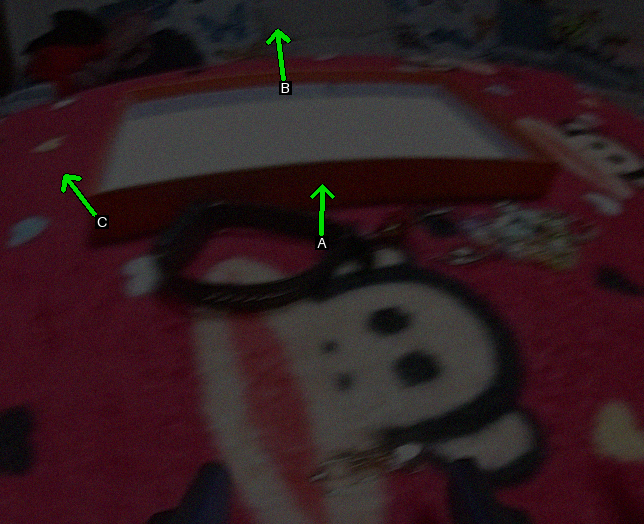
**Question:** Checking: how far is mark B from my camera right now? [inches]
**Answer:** about 65.8 inches

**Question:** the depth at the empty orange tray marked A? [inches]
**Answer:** about 9.9 inches

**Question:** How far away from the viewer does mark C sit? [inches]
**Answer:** about 12.1 inches

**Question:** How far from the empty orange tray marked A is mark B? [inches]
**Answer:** about 66.9 inches

